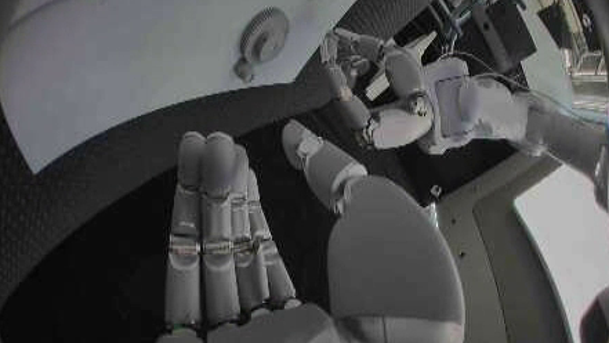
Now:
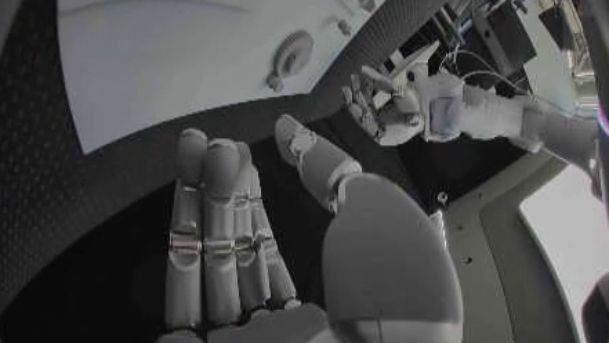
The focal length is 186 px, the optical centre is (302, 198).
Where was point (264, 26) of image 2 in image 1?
[222, 3]
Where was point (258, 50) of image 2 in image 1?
[219, 33]
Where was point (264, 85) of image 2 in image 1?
[231, 74]
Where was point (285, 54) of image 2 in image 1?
[253, 36]
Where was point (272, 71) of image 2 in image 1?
[240, 57]
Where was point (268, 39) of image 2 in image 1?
[230, 19]
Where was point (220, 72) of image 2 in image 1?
[172, 63]
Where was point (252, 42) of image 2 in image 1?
[208, 23]
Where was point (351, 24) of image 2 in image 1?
[336, 1]
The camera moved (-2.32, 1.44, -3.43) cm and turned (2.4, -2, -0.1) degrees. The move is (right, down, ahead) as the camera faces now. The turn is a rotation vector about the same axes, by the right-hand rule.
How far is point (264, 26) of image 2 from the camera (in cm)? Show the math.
Same point in image 1: (222, 3)
Lens distortion: too large to triangulate
Depth by eye: about 15.2 cm
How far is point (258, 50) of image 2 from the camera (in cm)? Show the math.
Same point in image 1: (219, 33)
Lens distortion: too large to triangulate
Depth by eye: about 17.7 cm
